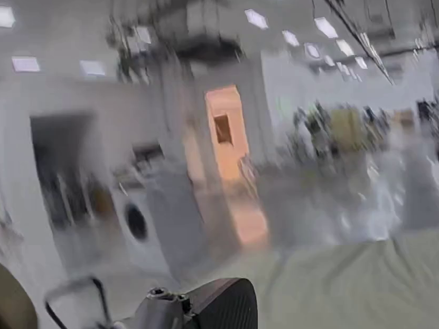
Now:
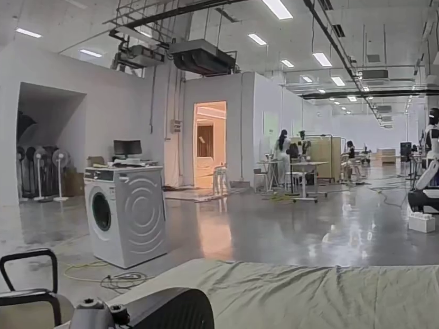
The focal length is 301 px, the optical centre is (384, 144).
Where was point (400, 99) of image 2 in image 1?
[409, 57]
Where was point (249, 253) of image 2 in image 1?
[286, 235]
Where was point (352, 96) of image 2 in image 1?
[361, 61]
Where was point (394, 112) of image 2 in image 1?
[405, 70]
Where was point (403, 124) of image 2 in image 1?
[416, 82]
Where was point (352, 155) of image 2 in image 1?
[371, 119]
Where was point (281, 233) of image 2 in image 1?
[313, 209]
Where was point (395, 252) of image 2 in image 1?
[431, 212]
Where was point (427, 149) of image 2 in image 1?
out of view
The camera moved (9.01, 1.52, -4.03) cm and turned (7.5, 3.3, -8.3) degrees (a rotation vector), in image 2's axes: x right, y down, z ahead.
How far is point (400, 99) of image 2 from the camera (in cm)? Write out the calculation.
In image 1: (409, 57)
Lens distortion: small
With the camera's turn undone = (409, 57) rotated by (-7.5, -3.3, 8.3) degrees = (400, 102)
Shift in y = 102 - 99 = 3 px, too small to triangulate
Estimated depth ≈ 801.2 cm
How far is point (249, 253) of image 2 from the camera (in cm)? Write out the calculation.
In image 1: (286, 235)
Lens distortion: too large to triangulate
Estimated depth ≈ 268.5 cm
